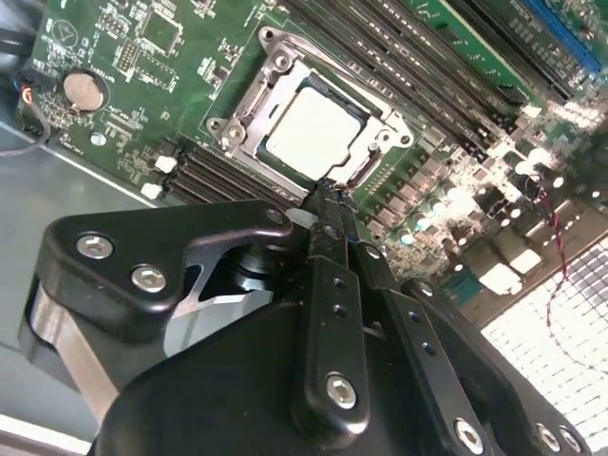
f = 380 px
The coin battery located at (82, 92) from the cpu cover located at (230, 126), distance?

3.1 inches

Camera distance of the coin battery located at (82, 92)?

7.8 inches

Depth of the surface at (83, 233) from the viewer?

2.8 inches

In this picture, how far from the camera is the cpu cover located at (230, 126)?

8.2 inches

